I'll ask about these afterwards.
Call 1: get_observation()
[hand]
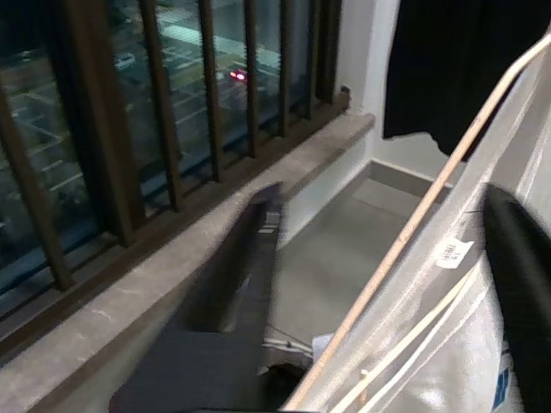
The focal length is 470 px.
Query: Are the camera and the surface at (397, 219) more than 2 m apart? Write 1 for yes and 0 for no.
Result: 0
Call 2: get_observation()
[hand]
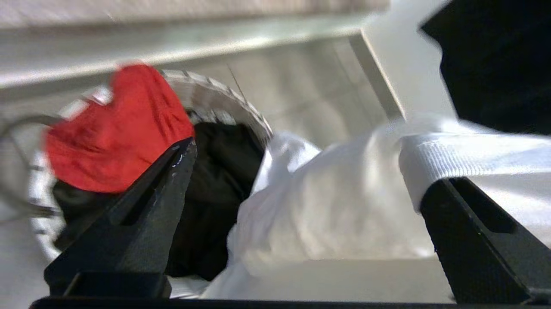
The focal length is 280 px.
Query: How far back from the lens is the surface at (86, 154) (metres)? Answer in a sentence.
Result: Looking through the camera, the surface at (86, 154) is about 0.370 m away.
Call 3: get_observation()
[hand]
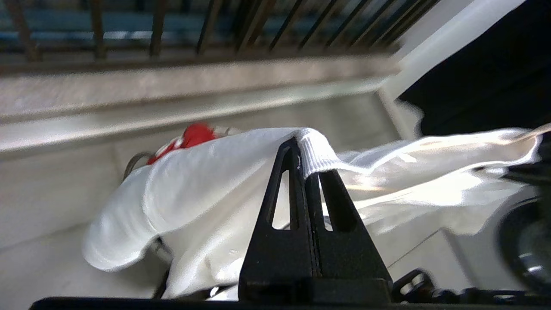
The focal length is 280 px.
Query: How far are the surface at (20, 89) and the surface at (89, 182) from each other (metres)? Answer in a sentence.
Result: The distance of the surface at (20, 89) from the surface at (89, 182) is about 0.328 m.
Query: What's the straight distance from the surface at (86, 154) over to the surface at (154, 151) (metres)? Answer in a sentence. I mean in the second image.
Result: From the surface at (86, 154) to the surface at (154, 151) it is 0.084 m.
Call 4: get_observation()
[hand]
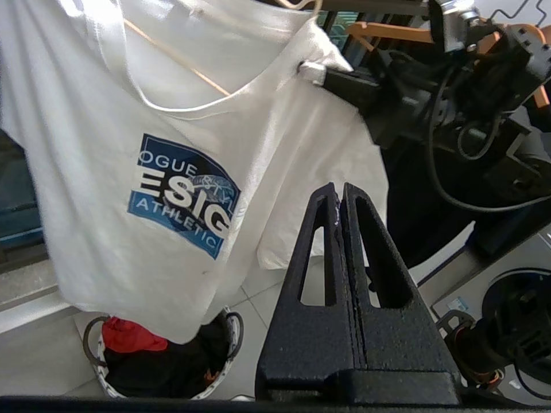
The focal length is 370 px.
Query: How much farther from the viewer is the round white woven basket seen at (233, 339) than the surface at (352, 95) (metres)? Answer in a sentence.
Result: The distance from the camera to the round white woven basket seen at (233, 339) exceeds that to the surface at (352, 95) by 0.728 m.
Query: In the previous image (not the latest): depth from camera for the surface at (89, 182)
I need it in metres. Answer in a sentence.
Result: The estimated depth of the surface at (89, 182) from the camera is 0.886 m.
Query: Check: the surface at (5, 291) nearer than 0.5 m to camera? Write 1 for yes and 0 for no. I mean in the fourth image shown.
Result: 0
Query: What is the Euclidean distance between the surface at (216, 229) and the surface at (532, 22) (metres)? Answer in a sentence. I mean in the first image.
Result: The 3D distance between the surface at (216, 229) and the surface at (532, 22) comes to 0.724 m.
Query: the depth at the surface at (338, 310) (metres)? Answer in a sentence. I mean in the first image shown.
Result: Relative to the camera, the surface at (338, 310) sits at a depth of 1.194 m.
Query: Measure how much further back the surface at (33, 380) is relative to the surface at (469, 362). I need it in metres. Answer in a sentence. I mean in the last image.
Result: The distance from the camera to the surface at (33, 380) exceeds that to the surface at (469, 362) by 0.605 m.
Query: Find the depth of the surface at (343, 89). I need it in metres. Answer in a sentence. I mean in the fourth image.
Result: From the look of it, the surface at (343, 89) is 0.369 m from the camera.
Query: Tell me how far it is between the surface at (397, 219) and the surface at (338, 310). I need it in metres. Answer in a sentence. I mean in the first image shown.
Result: distance from the surface at (397, 219) to the surface at (338, 310) is roughly 0.432 m
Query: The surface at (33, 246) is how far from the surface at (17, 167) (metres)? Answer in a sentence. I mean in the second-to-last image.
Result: The vector from the surface at (17, 167) to the surface at (33, 246) has a length of 0.251 m.
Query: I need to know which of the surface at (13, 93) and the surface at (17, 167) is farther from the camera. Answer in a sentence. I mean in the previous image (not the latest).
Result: Checking the surface at (13, 93) against the surface at (17, 167), the farther from the camera turns out to be the surface at (17, 167).
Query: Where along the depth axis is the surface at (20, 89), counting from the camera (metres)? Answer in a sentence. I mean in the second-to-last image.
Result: The surface at (20, 89) appears at a camera distance of 0.673 m.
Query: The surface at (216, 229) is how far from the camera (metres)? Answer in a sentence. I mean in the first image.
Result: From the lens, the surface at (216, 229) is about 1.051 m away.
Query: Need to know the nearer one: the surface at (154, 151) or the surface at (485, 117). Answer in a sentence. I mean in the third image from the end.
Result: Looking at the surface at (154, 151) and the surface at (485, 117), what sits nearer the lens is the surface at (154, 151).
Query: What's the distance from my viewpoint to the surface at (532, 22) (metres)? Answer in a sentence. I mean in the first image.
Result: The estimated depth of the surface at (532, 22) from the camera is 0.631 m.
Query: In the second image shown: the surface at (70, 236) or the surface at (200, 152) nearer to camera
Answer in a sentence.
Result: The nearer to the camera, of the surface at (70, 236) and the surface at (200, 152), is the surface at (70, 236).
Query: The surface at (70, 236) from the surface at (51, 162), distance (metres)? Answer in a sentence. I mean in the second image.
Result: The distance separating the surface at (70, 236) and the surface at (51, 162) is roughly 0.099 m.
